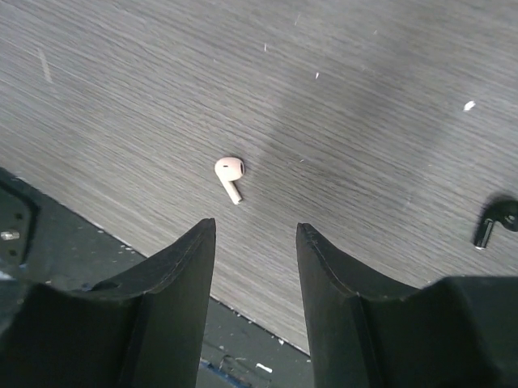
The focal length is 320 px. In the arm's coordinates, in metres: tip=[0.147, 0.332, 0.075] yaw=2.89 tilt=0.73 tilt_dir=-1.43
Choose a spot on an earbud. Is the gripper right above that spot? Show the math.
Earbud: pixel (229, 169)
Where the gripper would land: (285, 203)
Offset right in the picture: about -0.034 m
Offset up in the picture: about 0.022 m
Picture right, in the arm's axes = (cos(yaw), sin(yaw)) = (cos(2.89), sin(2.89)) = (-0.969, 0.249)
Picture up, in the arm's axes = (-sin(yaw), cos(yaw)) = (-0.249, -0.969)
Move = offset right * picture right + offset up * picture up = -0.034 * (-0.969, 0.249) + 0.022 * (-0.249, -0.969) = (0.027, -0.030) m
Goal = tip + move = (0.147, 0.332) + (0.027, -0.030) = (0.174, 0.302) m
Distance to move = sqrt(0.027^2 + (-0.030)^2) = 0.040 m
Lined up (within 0.02 m)? 0.040 >= 0.02, so no
